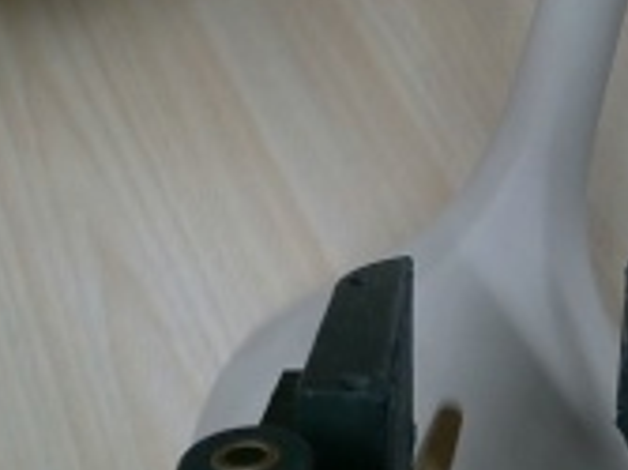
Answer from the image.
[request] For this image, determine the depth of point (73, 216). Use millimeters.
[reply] about 175 mm
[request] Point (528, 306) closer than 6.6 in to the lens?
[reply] yes
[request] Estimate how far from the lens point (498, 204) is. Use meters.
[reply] about 0.122 m
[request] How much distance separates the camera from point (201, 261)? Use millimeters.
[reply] about 163 mm
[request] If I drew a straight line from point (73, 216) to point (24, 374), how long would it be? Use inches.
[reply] about 1.3 in
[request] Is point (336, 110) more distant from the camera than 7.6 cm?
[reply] yes
